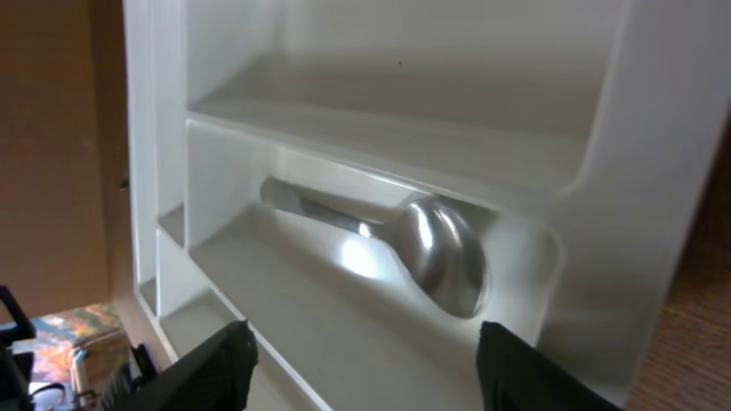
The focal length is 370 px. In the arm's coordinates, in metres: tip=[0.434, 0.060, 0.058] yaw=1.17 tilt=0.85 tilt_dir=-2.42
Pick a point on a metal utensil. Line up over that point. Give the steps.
Metal utensil: at (430, 238)
Spot straight below the gripper: (488, 284)
Error right in the picture ≈ -0.023 m
Error up in the picture ≈ 0.015 m
Picture right, in the arm's axes = (cos(yaw), sin(yaw)) = (cos(1.17), sin(1.17)) = (0.390, 0.921)
Picture up, in the arm's axes = (-sin(yaw), cos(yaw)) = (-0.921, 0.390)
Move = error right × picture right + error up × picture up = -0.023 × (0.390, 0.921) + 0.015 × (-0.921, 0.390) = (-0.023, -0.015) m
Target = tip + move = (0.434, 0.060) + (-0.023, -0.015) = (0.411, 0.045) m
Distance to move = √((-0.023)² + (-0.015)²) = 0.027 m
Lined up to begin with (within 0.02 m)? 0.027 ≥ 0.02, so no
